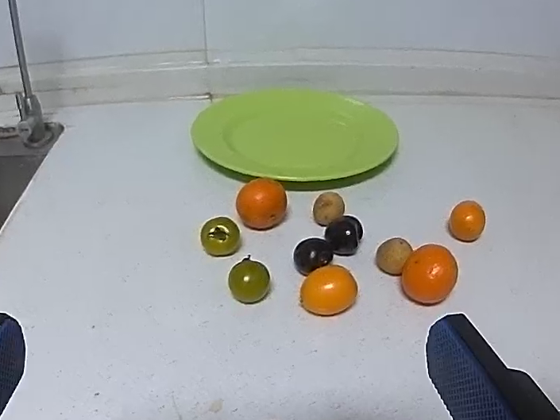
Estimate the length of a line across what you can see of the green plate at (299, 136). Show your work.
Real span ~ 21.7 cm
Edge pixels: (191, 135), (397, 135)
Span in pixels = 397 - 191 = 206 px
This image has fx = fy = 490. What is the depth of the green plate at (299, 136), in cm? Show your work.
Depth = focal length * real span / span in pixels = 490 * 21.7 / 206 = 51.6 cm
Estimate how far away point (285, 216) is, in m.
0.409
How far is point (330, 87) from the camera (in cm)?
64.3
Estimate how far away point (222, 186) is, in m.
0.456
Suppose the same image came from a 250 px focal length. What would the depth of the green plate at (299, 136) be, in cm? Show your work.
Depth = focal length * real span / span in pixels = 250 * 21.7 / 206 = 26.3 cm
